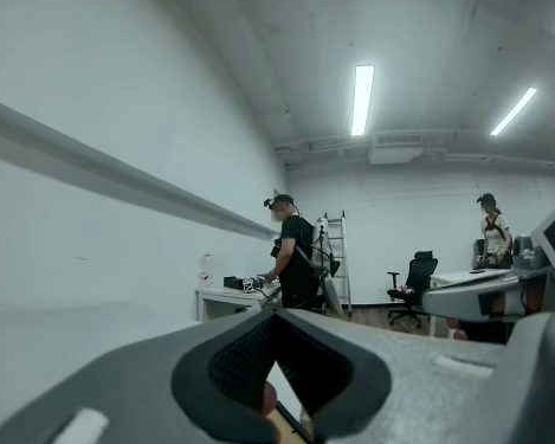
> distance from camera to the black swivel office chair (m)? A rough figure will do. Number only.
2.4
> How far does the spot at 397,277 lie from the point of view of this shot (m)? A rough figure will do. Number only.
2.9
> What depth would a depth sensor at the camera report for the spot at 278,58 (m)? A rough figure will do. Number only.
1.7
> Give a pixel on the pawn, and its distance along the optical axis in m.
Not found
